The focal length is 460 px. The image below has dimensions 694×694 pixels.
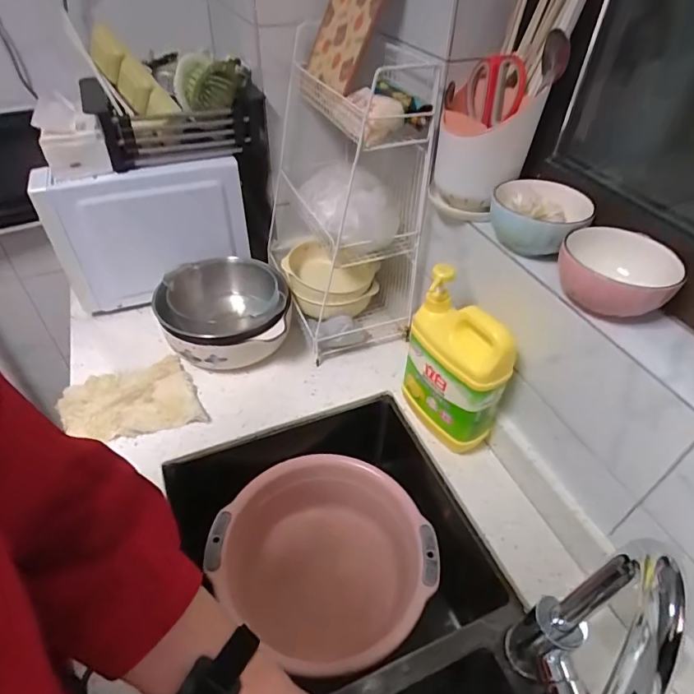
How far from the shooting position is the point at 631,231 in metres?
0.498

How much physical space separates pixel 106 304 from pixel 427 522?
0.694 meters

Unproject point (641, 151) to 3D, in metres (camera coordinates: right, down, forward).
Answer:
(0.674, -0.446, 1.062)

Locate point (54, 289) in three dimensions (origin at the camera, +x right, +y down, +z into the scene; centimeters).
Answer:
(-77.6, -15.2, 123.4)

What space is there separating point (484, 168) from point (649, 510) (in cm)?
44.4

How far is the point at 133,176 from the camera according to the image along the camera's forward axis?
756mm

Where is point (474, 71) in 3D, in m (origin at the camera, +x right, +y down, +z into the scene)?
(0.160, -0.344, 0.581)

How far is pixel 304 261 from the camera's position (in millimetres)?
922

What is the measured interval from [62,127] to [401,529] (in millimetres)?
824

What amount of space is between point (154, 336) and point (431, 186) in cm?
57.2

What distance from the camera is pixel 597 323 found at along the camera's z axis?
49.0cm

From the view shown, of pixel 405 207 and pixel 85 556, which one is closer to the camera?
pixel 85 556

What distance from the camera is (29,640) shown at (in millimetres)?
233

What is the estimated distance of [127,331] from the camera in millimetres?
890

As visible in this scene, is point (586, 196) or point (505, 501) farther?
point (505, 501)

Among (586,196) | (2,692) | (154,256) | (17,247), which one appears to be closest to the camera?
(2,692)

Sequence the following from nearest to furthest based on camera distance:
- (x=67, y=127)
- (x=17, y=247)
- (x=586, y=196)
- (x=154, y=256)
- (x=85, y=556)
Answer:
(x=85, y=556)
(x=586, y=196)
(x=67, y=127)
(x=154, y=256)
(x=17, y=247)

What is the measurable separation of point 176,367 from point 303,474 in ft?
0.929

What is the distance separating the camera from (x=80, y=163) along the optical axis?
0.731 meters

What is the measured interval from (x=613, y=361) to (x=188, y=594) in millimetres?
435

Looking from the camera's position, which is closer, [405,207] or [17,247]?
[405,207]

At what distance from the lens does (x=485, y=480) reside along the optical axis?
0.654m

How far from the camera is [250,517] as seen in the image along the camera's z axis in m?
0.822
